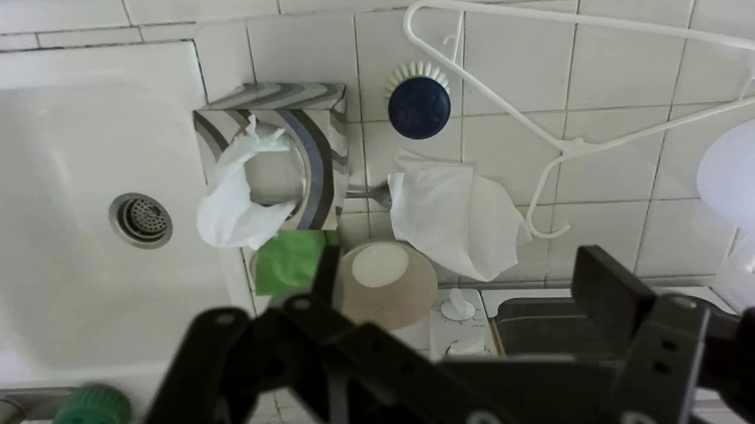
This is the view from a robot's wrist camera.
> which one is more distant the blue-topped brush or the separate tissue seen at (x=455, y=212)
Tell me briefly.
The separate tissue is the farther one.
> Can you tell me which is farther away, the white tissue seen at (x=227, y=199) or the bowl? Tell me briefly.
The bowl is the farther one.
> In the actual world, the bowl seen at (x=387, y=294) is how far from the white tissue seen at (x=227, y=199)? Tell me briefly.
Somewhere around 0.297 metres.
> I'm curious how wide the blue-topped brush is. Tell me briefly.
Best guess: 0.057 metres.
